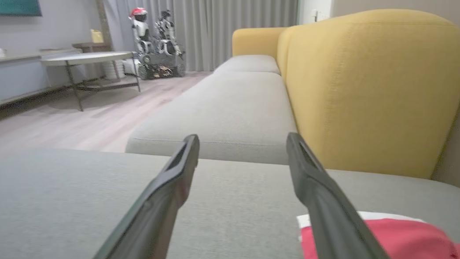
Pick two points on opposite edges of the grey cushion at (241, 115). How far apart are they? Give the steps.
Physical size: about 51.2 cm
Endpoints: (158, 110), (293, 119)
Size in pixels = sqrt((293 - 158)^2 + (119 - 110)^2) = 135 px
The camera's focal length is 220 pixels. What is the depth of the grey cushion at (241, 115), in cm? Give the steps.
Depth = focal length * physical size / size in pixels = 220 * 51.2 / 135 = 83.4 cm
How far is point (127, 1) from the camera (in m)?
3.563
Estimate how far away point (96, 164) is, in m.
0.461
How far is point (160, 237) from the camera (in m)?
0.062
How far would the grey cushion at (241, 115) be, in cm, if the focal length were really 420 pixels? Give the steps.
Depth = focal length * physical size / size in pixels = 420 * 51.2 / 135 = 159.3 cm
